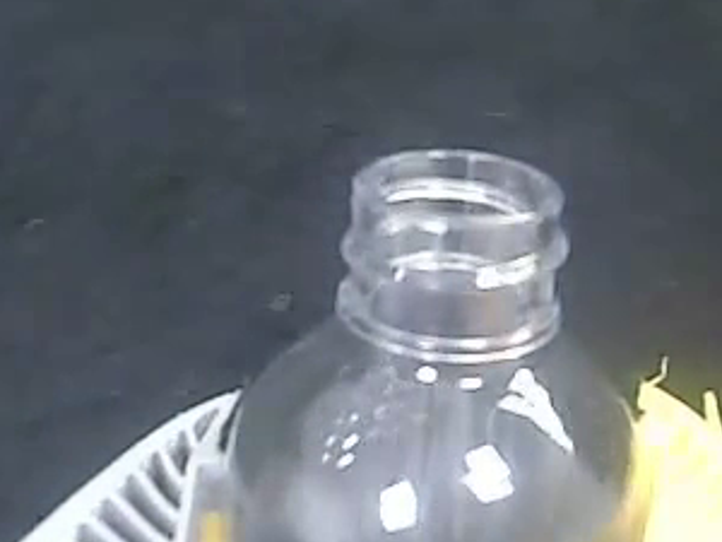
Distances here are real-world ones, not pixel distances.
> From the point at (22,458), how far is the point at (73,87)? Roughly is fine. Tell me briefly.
Looks like 6 cm.
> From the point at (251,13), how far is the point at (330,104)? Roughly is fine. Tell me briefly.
Looks like 2 cm.
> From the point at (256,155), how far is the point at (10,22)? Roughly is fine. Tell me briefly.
Looks like 4 cm.
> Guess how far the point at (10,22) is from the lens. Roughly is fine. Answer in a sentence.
The point at (10,22) sits about 18 cm away.
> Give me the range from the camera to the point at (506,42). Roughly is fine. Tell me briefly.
19 cm.
